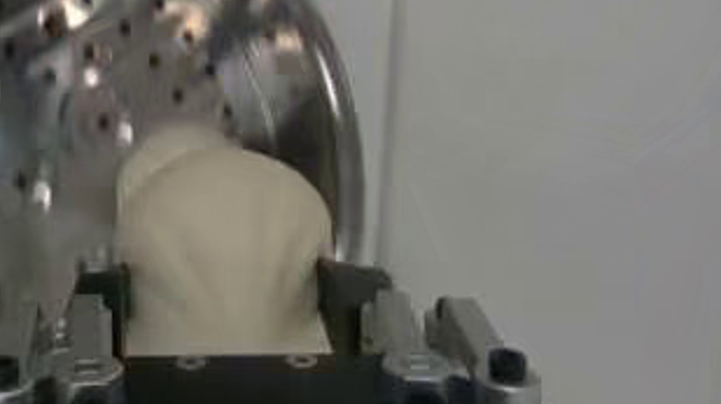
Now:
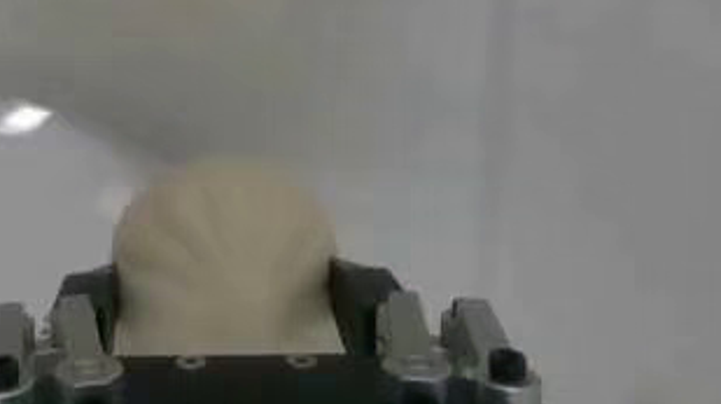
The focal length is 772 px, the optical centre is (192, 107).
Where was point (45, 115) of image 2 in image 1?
out of view
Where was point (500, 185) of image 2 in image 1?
out of view
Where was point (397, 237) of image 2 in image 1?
out of view
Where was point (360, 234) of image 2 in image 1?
out of view
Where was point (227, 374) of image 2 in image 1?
on the gripper
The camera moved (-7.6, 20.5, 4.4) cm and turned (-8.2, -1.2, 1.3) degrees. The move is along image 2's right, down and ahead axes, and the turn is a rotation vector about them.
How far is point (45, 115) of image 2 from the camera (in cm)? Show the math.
Match in image 1: out of view, so can't triangulate
Depth: about 41.4 cm
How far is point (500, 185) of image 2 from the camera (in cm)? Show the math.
Match in image 1: out of view, so can't triangulate
Depth: about 55.6 cm
